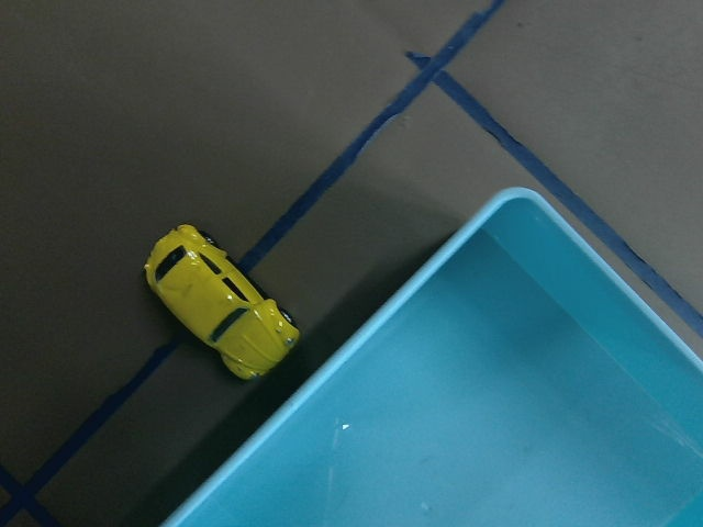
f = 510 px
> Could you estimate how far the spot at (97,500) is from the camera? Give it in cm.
34.2 centimetres
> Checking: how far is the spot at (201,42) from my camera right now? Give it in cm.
33.2 centimetres
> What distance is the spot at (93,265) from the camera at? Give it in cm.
33.9 centimetres
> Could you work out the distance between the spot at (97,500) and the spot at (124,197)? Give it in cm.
20.5 centimetres
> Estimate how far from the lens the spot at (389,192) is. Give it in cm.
32.8 centimetres
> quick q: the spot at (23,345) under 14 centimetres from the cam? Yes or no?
No
